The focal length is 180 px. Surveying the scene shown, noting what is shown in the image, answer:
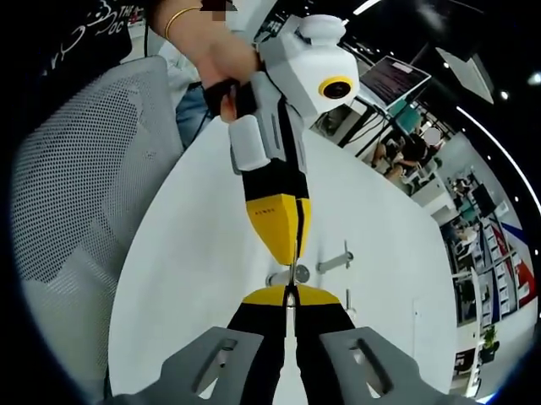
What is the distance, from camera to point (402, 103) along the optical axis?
1.23 metres

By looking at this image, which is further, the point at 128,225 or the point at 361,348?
the point at 128,225

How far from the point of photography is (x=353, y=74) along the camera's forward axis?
9.9 cm

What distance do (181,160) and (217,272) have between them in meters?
0.18

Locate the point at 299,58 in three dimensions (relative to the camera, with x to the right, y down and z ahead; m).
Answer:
(0.011, -0.094, 0.085)

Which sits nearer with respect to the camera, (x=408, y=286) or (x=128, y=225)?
(x=128, y=225)

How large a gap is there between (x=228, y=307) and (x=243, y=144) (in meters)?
0.17

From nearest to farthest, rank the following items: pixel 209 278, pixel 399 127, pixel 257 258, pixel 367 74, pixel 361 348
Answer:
pixel 361 348
pixel 209 278
pixel 257 258
pixel 367 74
pixel 399 127

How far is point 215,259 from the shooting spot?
0.20m

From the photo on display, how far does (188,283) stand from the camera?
16.7 centimetres

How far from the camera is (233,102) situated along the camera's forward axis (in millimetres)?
126

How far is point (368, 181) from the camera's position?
490 mm

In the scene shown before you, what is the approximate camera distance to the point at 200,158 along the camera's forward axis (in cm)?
26.2

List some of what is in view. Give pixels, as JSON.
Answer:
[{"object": "thin wire cotter pin", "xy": [292, 267]}]

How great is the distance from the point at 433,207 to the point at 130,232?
376.8 cm

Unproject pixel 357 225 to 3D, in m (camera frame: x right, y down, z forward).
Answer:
(0.160, 0.041, 0.354)

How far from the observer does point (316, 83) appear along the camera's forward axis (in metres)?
0.10

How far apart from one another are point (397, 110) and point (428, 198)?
2085 mm
